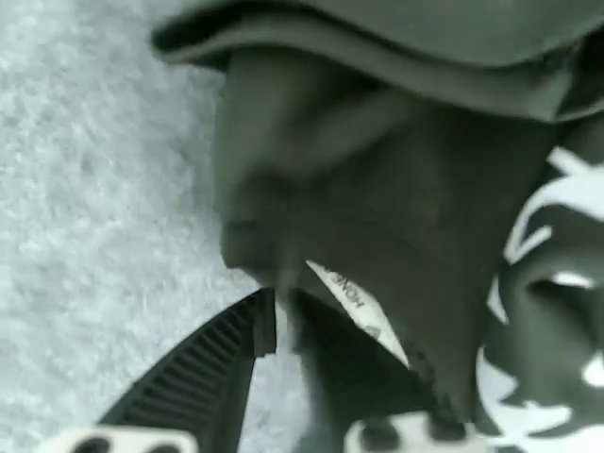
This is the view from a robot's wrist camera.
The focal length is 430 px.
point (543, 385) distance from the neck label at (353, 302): 5 cm.
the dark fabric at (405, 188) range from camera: 11 cm.
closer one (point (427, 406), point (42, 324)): Point (427, 406).
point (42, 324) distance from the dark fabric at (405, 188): 12 cm.
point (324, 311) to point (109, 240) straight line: 7 cm.
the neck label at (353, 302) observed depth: 13 cm.
